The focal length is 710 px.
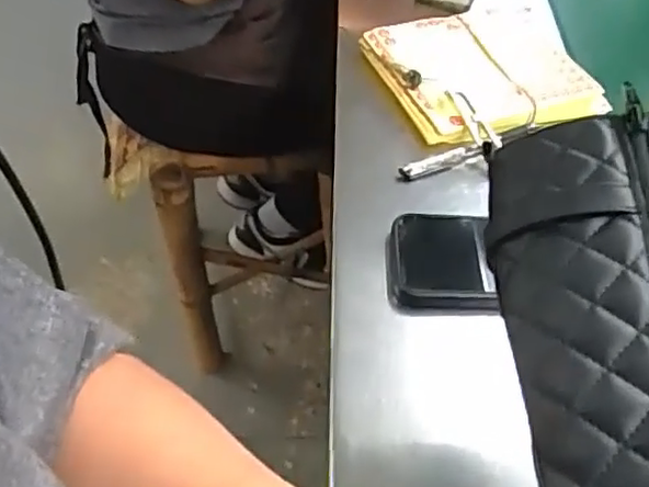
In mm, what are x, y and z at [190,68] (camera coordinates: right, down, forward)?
(-156, -207, 853)

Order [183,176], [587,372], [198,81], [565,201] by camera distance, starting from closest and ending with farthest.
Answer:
1. [587,372]
2. [565,201]
3. [198,81]
4. [183,176]

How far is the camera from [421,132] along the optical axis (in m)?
0.614

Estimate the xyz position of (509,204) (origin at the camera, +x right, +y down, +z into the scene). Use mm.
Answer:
(87, -19, 329)

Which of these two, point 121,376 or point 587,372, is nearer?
point 587,372

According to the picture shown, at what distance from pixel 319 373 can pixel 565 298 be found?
1.100 m

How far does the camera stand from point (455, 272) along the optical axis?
1.680 ft

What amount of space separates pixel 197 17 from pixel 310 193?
518mm

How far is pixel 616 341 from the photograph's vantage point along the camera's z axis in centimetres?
26.2

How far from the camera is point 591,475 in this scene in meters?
0.240

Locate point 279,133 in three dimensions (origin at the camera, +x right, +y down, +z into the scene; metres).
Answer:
(-0.062, -0.157, 1.014)

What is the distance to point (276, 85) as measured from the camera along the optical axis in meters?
0.875

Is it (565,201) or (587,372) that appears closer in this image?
(587,372)

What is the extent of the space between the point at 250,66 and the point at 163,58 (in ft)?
0.326

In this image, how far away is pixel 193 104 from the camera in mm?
943

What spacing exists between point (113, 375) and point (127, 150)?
0.738 metres

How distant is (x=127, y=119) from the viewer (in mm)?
997

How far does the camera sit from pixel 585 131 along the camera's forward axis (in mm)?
328

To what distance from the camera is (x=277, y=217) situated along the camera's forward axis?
1.208 m

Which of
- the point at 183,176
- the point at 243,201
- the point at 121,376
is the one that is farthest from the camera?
the point at 243,201

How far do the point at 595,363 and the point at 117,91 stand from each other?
0.805 meters

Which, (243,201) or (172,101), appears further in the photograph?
(243,201)

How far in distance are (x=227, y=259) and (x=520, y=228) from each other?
2.857 feet
